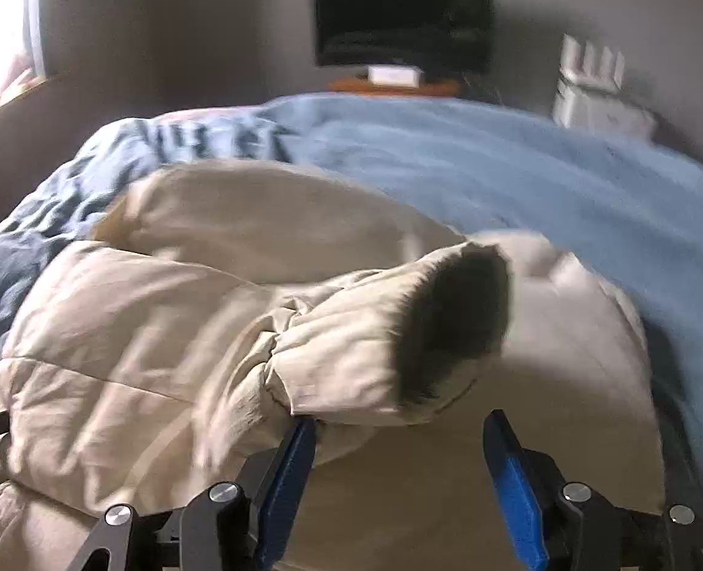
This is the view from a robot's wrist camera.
- Which one is closer up, the surface at 610,128 or the surface at 301,545?
- The surface at 301,545 is nearer the lens.
- Can you tell how far the surface at 650,266 is from the camera?
- 285 mm.
- What's the depth of the surface at 359,20 in this frame?
- It's roughly 1231 mm from the lens.
- Ranking the surface at 645,319 and the surface at 345,45 by distance from the camera, which comes out farther?
- The surface at 345,45 is farther.
- Estimate, in the real 3D scene, the distance from the surface at 650,266 to the surface at 345,45.
- That's roughly 1453 mm.
- What distance is the surface at 450,523 from the camera at?
- Its depth is about 151 mm.
